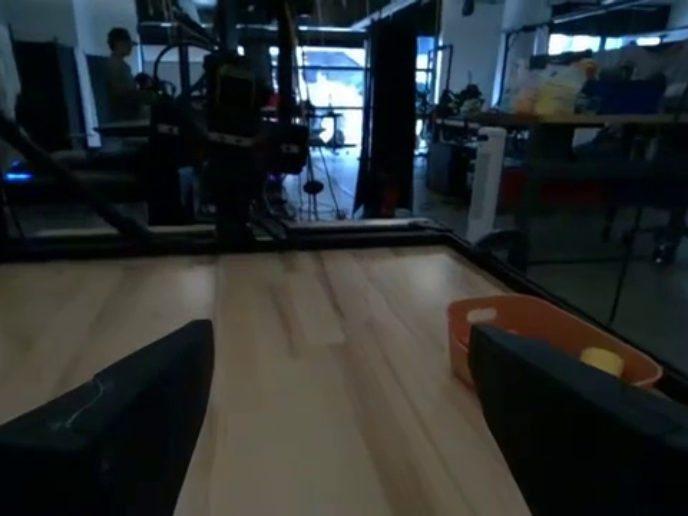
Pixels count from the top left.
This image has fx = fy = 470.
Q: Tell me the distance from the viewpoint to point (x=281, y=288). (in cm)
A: 61.3 centimetres
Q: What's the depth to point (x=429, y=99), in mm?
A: 4713 millimetres
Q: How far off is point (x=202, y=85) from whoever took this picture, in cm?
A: 56.9 centimetres
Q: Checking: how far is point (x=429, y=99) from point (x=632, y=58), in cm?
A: 174.3 centimetres
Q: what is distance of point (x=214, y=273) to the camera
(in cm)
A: 66.2 centimetres
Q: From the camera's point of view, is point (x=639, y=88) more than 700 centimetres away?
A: No
